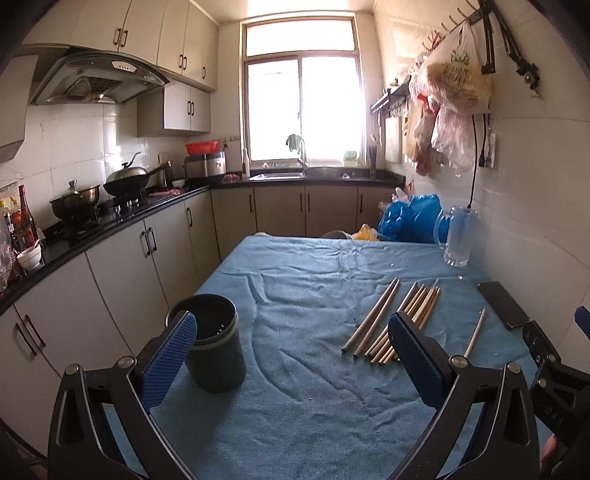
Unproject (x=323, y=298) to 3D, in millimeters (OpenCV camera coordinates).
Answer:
(57, 96, 414)

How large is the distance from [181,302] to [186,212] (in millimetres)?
1255

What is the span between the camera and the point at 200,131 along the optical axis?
1.794 meters

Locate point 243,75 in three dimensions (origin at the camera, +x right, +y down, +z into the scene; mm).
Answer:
(-498, -1715, 1748)

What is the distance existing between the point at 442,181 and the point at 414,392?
0.993 m

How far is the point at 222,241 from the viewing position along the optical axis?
5.884 ft

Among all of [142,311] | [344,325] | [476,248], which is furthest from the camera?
[142,311]

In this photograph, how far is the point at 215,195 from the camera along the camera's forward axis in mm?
1637

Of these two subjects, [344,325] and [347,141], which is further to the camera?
[347,141]

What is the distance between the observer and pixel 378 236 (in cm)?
96.7

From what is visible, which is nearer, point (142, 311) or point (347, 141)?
point (142, 311)

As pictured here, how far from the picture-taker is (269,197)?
1595 millimetres

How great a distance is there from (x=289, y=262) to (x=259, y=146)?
1875 mm

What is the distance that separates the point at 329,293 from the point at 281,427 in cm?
27.6

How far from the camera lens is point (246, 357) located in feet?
0.936

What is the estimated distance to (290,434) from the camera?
178mm

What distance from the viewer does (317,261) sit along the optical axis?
549 mm
